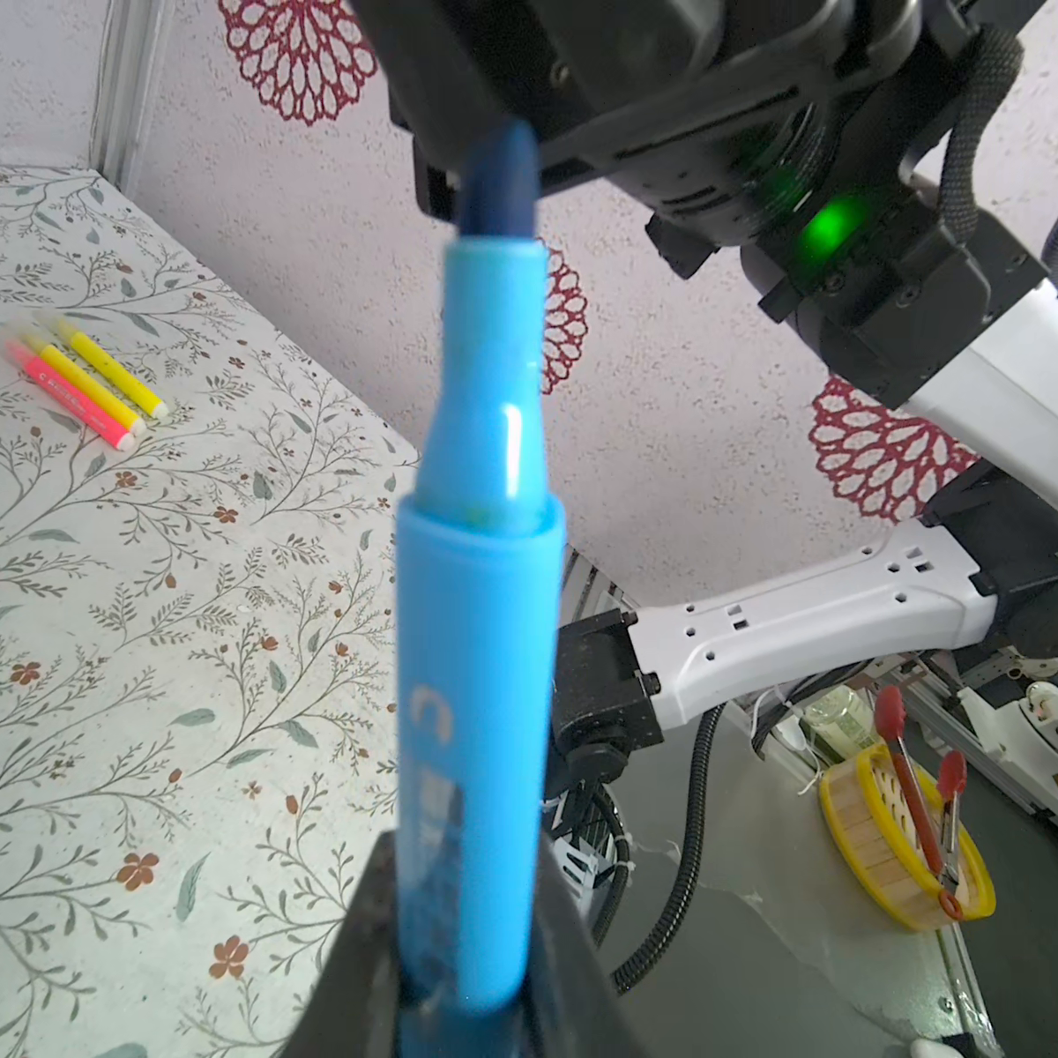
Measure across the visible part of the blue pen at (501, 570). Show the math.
Physical size ≈ 1.4 cm
Edges: (396, 569), (560, 572)
Size in pixels = √((560 - 396)² + (572 - 569)²) = 164 px
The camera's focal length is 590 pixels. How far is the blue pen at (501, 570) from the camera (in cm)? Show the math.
Depth = focal length × physical size / size in pixels = 590 × 1.4 / 164 = 5.0 cm
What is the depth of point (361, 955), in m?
0.064
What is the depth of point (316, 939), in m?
0.331
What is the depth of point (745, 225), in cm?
18.2
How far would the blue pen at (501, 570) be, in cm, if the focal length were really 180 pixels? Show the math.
Depth = focal length × physical size / size in pixels = 180 × 1.4 / 164 = 1.5 cm
